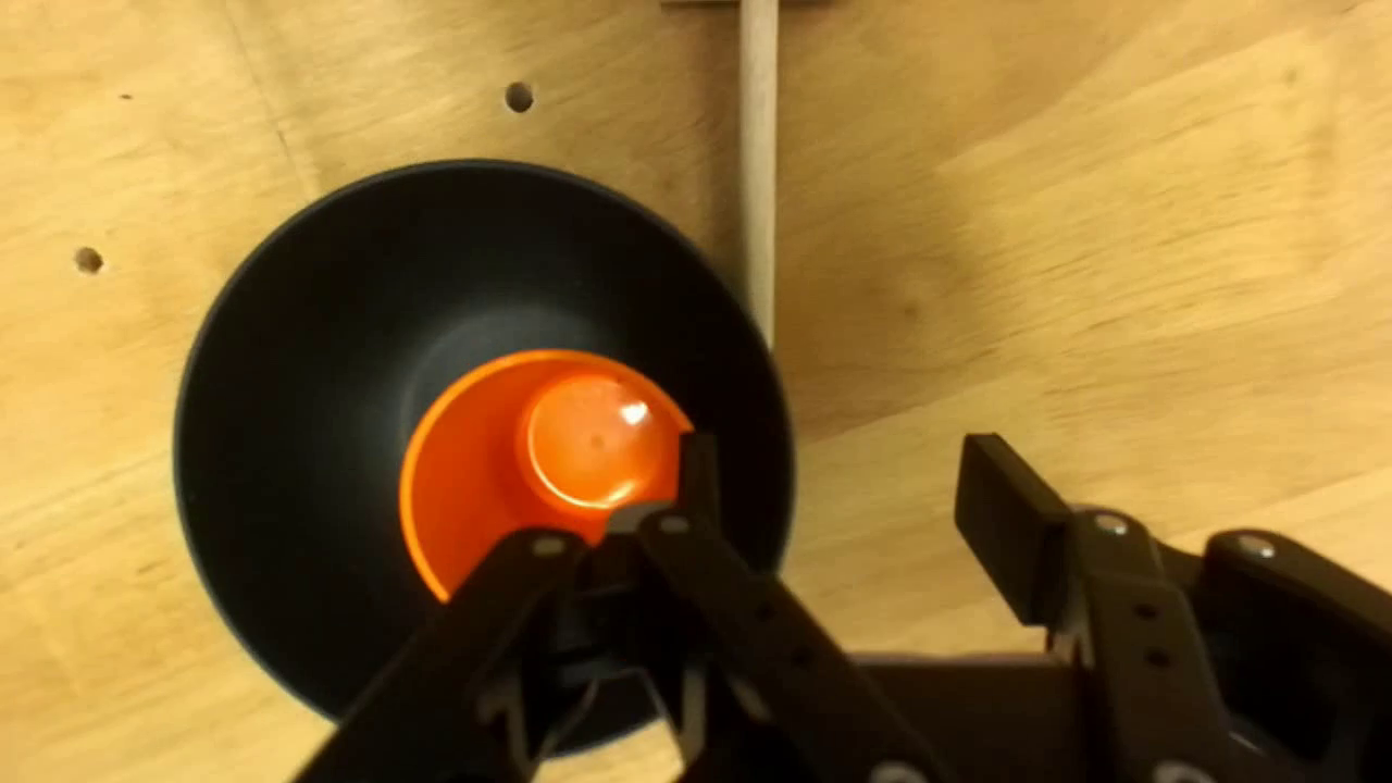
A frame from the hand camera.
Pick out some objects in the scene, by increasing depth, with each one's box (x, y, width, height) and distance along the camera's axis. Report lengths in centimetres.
1. black bowl: [174, 161, 619, 557], 23.4 cm
2. wooden stick: [739, 0, 41, 348], 25.5 cm

